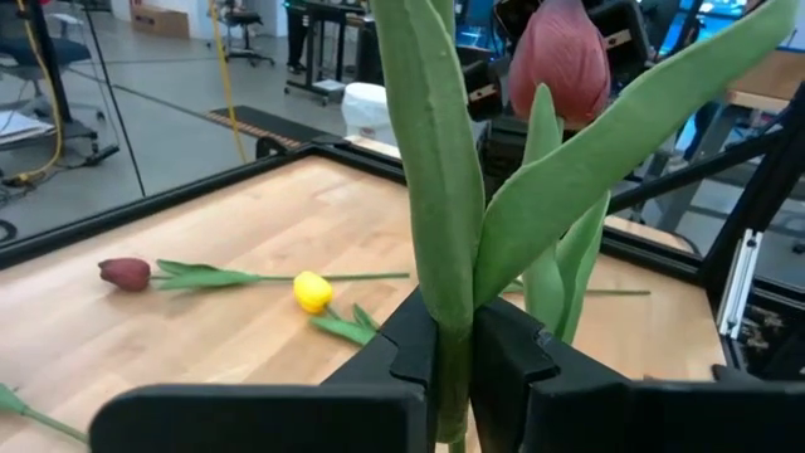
Operator: Does the yellow tulip at x=311, y=287 measure under 0.02 metres across? Answer in JSON.
Robot: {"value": false}
Operator: How should the dark red tulip at x=123, y=271 be displaced, using the camera's left/right, up/down and forward/back directions, so that it sits where the yellow tulip at x=311, y=287 is? In meters, please. Use signs: + is right and down and forward. Answer in JSON.
Robot: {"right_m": 0.19, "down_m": 0.02, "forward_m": 0.02}
